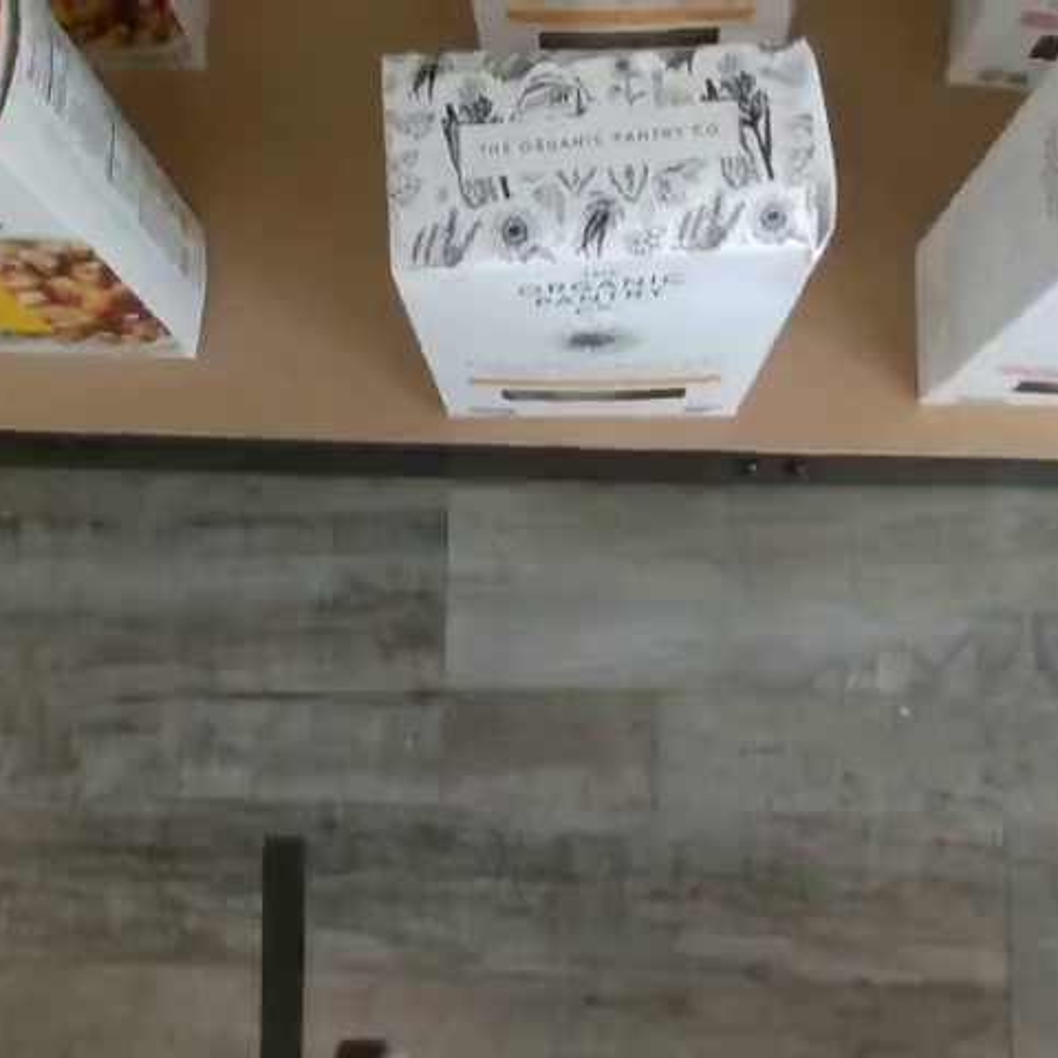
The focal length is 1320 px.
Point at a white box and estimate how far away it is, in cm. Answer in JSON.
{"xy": [613, 219], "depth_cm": 36.9}
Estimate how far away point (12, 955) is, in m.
0.608
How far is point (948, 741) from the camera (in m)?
0.592
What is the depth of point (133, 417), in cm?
56.3
